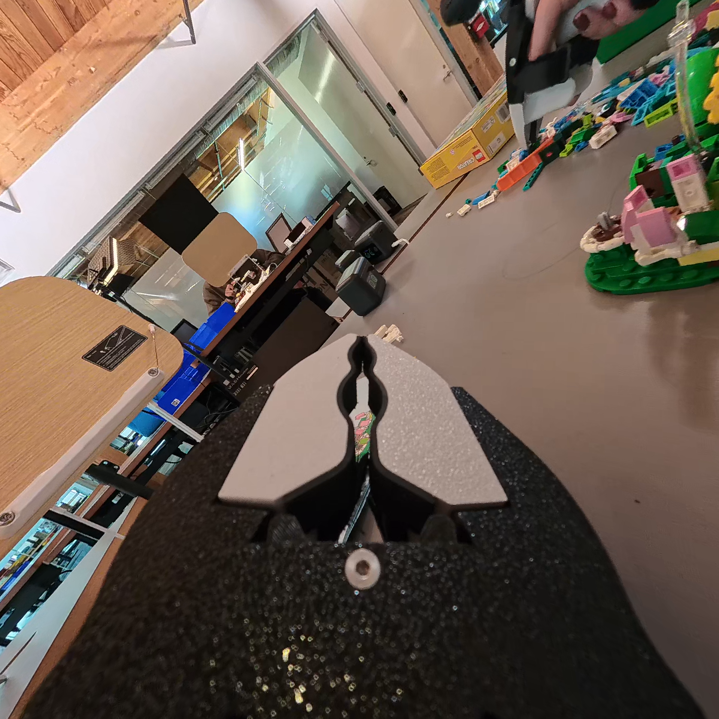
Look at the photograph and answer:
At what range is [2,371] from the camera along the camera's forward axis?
0.352 meters

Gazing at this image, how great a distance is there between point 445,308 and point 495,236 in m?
0.102

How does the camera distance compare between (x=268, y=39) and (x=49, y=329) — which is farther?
(x=268, y=39)

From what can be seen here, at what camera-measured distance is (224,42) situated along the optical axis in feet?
10.527

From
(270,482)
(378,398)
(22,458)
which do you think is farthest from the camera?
(22,458)

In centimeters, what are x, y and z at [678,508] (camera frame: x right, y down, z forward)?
(10.2, 4.7, 9.6)

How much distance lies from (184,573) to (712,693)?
0.407 feet

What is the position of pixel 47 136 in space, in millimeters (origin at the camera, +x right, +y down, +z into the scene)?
(-2893, -2073, 2800)

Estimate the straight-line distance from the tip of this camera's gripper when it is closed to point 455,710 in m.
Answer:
0.119

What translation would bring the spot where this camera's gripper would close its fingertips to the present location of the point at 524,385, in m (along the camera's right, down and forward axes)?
(0.092, 0.024, 0.025)

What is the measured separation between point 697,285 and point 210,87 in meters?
4.575

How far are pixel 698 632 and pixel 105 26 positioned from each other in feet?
15.817

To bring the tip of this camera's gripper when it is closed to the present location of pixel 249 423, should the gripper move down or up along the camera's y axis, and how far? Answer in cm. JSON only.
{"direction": "down", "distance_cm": 2.7}

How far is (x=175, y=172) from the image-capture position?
3387 millimetres

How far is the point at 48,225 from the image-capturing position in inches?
116.37

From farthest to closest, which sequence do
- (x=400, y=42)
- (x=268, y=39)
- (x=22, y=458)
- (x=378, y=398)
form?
(x=400, y=42), (x=268, y=39), (x=22, y=458), (x=378, y=398)

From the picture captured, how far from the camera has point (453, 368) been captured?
0.225 m

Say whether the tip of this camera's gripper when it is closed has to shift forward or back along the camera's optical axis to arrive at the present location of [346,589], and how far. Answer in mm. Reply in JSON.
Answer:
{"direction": "back", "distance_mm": 97}

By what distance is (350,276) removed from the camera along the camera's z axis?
0.429 metres

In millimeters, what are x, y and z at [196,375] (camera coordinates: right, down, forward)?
(-911, 89, 1688)

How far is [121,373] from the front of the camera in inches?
16.06

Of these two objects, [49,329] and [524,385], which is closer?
[524,385]

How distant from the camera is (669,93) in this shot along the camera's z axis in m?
0.238

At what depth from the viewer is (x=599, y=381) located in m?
0.140

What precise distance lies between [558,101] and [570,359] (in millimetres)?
309

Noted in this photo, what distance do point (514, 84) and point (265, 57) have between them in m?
4.462
